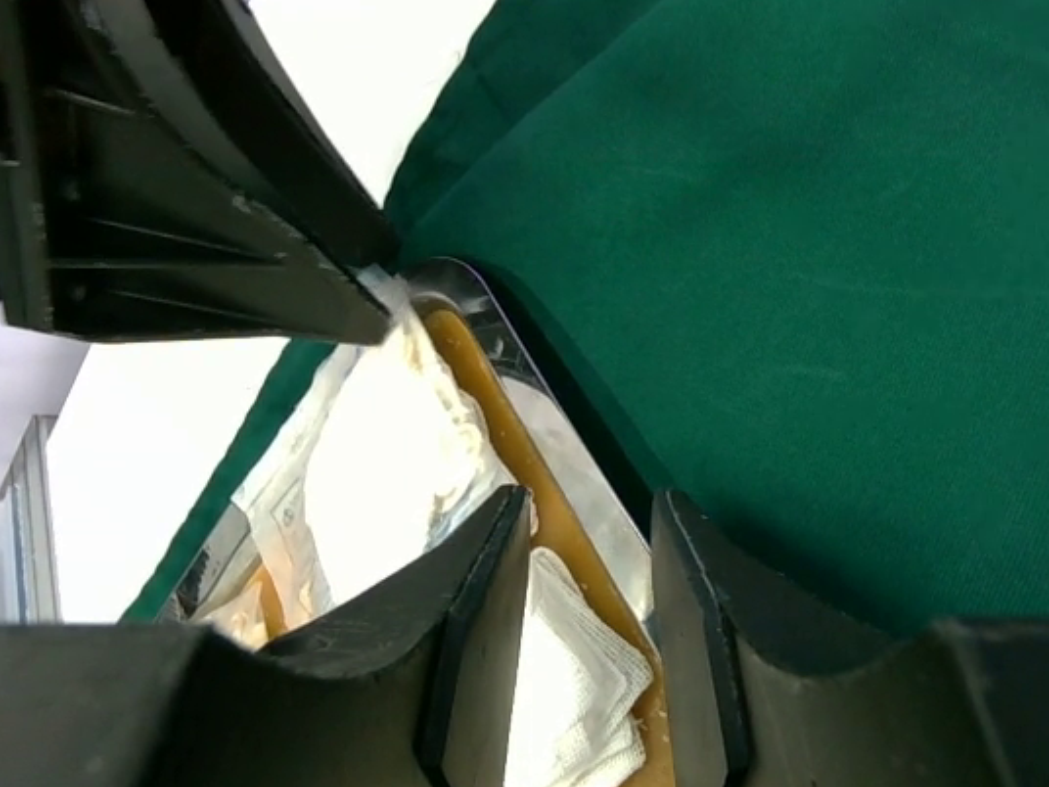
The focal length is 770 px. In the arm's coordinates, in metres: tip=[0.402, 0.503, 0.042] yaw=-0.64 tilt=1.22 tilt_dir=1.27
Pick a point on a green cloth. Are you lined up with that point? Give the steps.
Green cloth: pixel (850, 206)
Where the gripper would land if lowered vertically: (622, 496)
Error right in the picture ≈ 0.047 m
Error up in the picture ≈ 0.054 m
Picture right, in the arm's axes = (cos(yaw), sin(yaw)) = (cos(-0.64), sin(-0.64)) = (0.802, -0.597)
Picture up, in the arm's axes = (-sin(yaw), cos(yaw)) = (0.597, 0.802)
Move = error right * picture right + error up * picture up = 0.047 * (0.802, -0.597) + 0.054 * (0.597, 0.802) = (0.070, 0.015) m
Goal = tip + move = (0.402, 0.503) + (0.070, 0.015) = (0.472, 0.518) m
Distance to move = sqrt(0.070^2 + 0.015^2) = 0.072 m
Lined up (within 0.02 m)? 0.072 >= 0.02, so no
